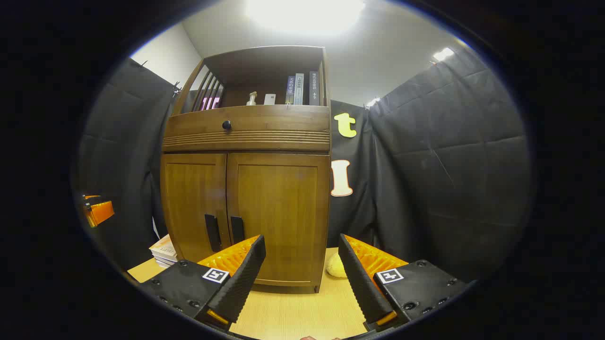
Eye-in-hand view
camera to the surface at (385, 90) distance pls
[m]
The surface at (385, 90) sits about 1.017 meters away.
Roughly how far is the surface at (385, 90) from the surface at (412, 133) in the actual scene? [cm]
That's roughly 68.7 centimeters.
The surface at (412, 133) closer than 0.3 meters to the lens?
No.
